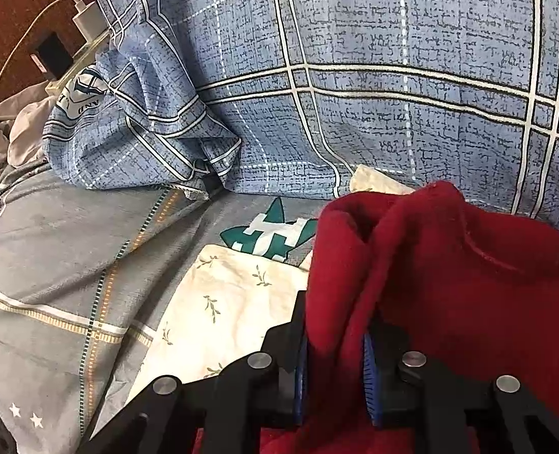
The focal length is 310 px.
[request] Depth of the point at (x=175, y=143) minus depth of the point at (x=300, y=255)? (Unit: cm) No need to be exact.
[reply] 4
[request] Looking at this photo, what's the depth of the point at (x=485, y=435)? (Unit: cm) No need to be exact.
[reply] 5
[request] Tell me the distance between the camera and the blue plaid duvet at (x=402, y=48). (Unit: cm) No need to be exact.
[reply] 13
